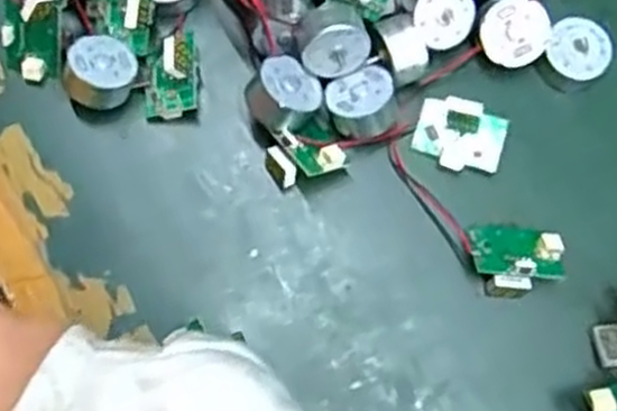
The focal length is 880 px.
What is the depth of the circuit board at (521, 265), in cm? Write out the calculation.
Endpoints: (469, 251), (565, 251)
Real size ≈ 3.2 cm
Size in pixels = 565 - 469 = 96 px
Distance = focal length * real size / size in pixels = 880 * 3.2 / 96 = 29.3 cm
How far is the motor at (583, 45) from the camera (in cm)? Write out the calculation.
Endpoints: (545, 49), (614, 49)
Real size ≈ 2.4 cm
Size in pixels = 614 - 545 = 69 px
Distance = focal length * real size / size in pixels = 880 * 2.4 / 69 = 30.6 cm
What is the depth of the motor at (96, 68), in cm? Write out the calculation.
Endpoints: (100, 34), (100, 111)
Real size ≈ 2.7 cm
Size in pixels = 111 - 34 = 77 px
Distance = focal length * real size / size in pixels = 880 * 2.7 / 77 = 30.9 cm
